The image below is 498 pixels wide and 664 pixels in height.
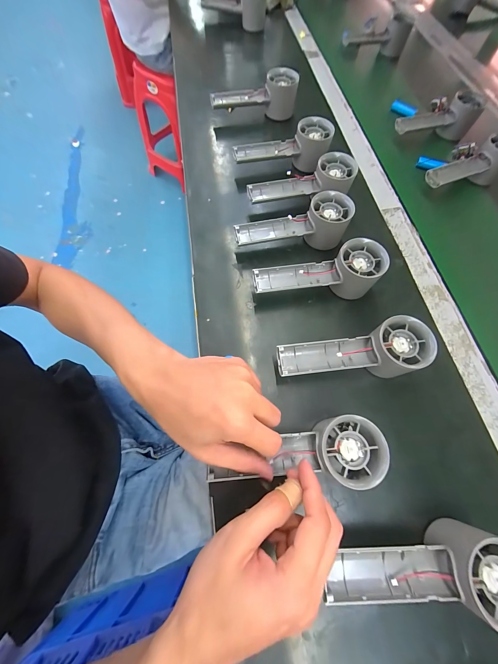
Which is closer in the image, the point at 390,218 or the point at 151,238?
the point at 390,218

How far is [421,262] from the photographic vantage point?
1.160 ft

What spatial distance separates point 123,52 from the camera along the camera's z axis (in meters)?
1.21

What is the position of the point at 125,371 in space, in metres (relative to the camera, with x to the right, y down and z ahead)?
(-0.107, 0.034, 0.220)

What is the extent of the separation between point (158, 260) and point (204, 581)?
123.1cm

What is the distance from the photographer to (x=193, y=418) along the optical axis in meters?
0.19

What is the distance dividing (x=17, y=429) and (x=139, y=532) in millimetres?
210

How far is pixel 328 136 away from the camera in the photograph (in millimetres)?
374

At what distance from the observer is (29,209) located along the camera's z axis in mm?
1293

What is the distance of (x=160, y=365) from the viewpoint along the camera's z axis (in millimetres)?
219

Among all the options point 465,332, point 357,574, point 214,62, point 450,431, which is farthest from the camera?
point 214,62

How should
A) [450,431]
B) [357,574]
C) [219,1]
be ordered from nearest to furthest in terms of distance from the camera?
[357,574]
[450,431]
[219,1]

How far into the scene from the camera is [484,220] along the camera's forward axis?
468 millimetres

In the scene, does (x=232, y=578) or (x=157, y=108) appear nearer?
(x=232, y=578)

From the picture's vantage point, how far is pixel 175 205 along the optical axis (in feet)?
4.20

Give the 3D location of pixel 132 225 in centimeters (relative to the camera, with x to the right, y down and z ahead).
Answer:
(-56.7, -52.2, 121.3)

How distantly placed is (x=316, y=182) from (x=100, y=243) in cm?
118.0

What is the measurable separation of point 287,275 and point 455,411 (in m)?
0.25

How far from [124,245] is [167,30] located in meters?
0.77

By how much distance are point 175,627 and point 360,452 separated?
0.584ft

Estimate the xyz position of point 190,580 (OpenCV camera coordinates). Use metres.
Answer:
(-0.038, 0.164, 0.171)

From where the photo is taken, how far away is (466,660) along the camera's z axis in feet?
0.70

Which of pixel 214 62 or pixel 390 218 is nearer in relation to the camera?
pixel 390 218
